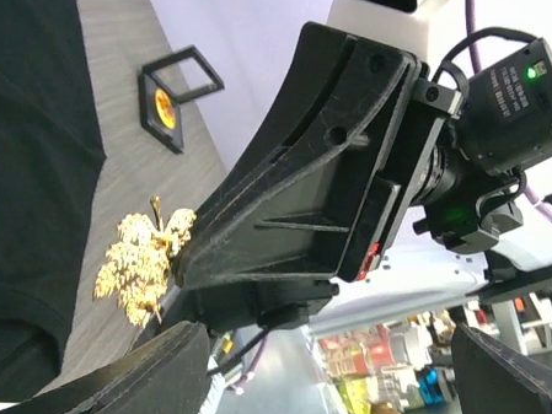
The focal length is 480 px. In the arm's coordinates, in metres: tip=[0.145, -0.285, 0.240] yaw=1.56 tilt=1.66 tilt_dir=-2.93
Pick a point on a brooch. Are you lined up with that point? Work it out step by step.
Brooch: pixel (141, 264)
Going straight down, the gripper lands: left of the picture
Gap right in the picture ≈ -0.035 m (measured parallel to the ground, though from here the point appears right of the landing spot)
Gap up in the picture ≈ 0.016 m
Picture right, in the arm's axes = (cos(yaw), sin(yaw)) = (cos(1.56), sin(1.56)) = (0.011, 1.000)
Picture up, in the arm's axes = (-sin(yaw), cos(yaw)) = (-1.000, 0.011)
Move = gap right × picture right + gap up × picture up = -0.035 × (0.011, 1.000) + 0.016 × (-1.000, 0.011) = (-0.016, -0.035) m
Goal = tip + move = (0.145, -0.285) + (-0.016, -0.035) = (0.129, -0.320) m
Length of the move = √((-0.016)² + (-0.035)²) = 0.038 m
Lined up (within 0.02 m)? 0.038 ≥ 0.02, so no
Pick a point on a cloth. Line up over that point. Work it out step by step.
Cloth: pixel (6, 161)
Going straight down, the gripper lands: left of the picture
Gap right in the picture ≈ -0.050 m (measured parallel to the ground, though from here the point appears right of the landing spot)
Gap up in the picture ≈ 0.200 m
Picture right, in the arm's axes = (cos(yaw), sin(yaw)) = (cos(1.56), sin(1.56)) = (0.011, 1.000)
Picture up, in the arm's axes = (-sin(yaw), cos(yaw)) = (-1.000, 0.011)
Move = gap right × picture right + gap up × picture up = -0.050 × (0.011, 1.000) + 0.200 × (-1.000, 0.011) = (-0.201, -0.048) m
Goal = tip + move = (0.145, -0.285) + (-0.201, -0.048) = (-0.056, -0.333) m
Length of the move = √((-0.201)² + (-0.048)²) = 0.207 m
Already lined up (within 0.02 m)? 0.207 ≥ 0.02, so no
